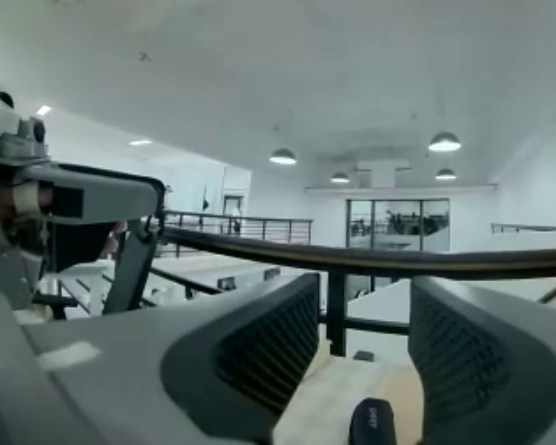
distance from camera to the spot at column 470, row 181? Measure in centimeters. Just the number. 494.0
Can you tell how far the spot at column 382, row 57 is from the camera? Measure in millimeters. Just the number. 2857
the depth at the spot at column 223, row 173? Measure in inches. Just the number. 255.7
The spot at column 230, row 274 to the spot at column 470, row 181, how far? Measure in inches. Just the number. 216.2
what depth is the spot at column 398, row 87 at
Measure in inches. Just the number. 132.5
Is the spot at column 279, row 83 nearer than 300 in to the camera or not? yes
